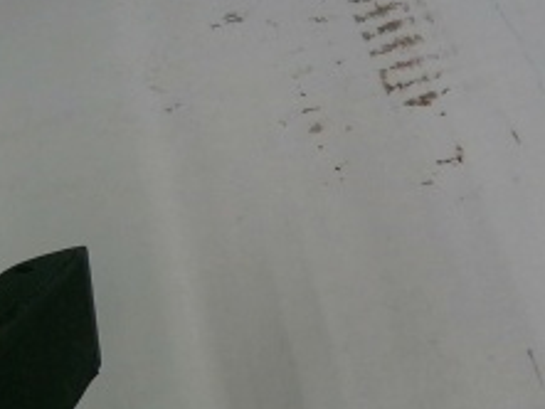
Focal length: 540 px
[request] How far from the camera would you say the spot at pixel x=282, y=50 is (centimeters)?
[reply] approx. 26.9 centimetres
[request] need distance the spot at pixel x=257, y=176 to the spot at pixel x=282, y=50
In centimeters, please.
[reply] approx. 6.9 centimetres
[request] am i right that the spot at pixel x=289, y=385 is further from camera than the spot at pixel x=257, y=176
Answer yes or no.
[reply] no
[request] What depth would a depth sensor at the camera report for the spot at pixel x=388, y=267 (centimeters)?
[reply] approx. 22.8 centimetres
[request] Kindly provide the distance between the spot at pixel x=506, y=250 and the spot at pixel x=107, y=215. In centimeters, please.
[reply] approx. 17.5 centimetres
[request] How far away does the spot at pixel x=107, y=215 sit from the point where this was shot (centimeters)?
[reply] approx. 23.6 centimetres
